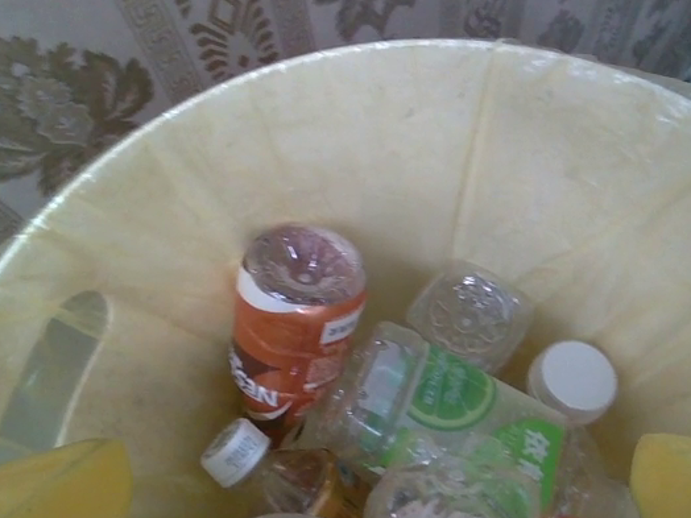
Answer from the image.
How far does the hand need to go straight ahead to be even with the bin at pixel 576,153? Measure in centimeters. -> About 12.7 centimetres.
Does the bin at pixel 576,153 appear on the right-hand side relative to the gripper? Yes or no? -> Yes.
Determine, in the wrist camera frame, whether the TCP must shift up or down to point straight at the bin at pixel 576,153. -> Up.
